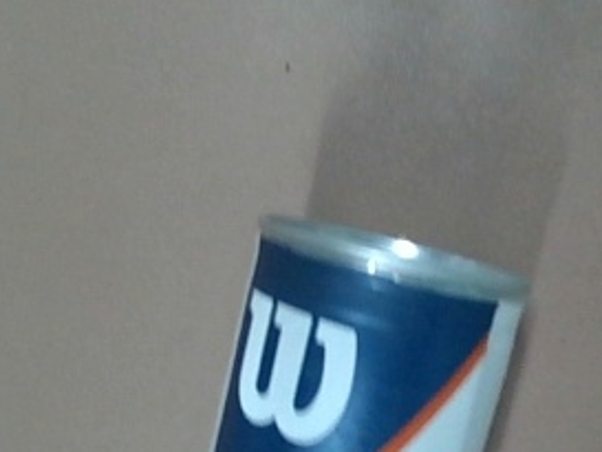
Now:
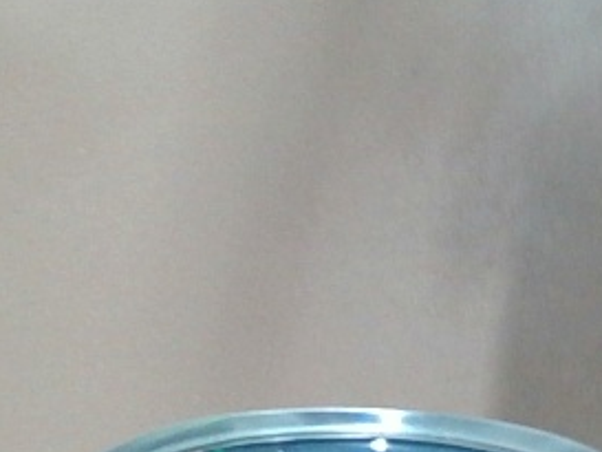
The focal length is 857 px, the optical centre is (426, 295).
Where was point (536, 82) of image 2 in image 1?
out of view
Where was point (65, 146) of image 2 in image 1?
out of view
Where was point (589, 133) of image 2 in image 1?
out of view
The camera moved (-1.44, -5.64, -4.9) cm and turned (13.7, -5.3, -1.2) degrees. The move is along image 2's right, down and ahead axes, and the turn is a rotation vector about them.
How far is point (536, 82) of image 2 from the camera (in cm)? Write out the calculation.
In image 1: out of view, so can't triangulate
Depth ≈ 34.3 cm
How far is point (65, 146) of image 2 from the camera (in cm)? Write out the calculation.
In image 1: out of view, so can't triangulate
Depth ≈ 37.2 cm
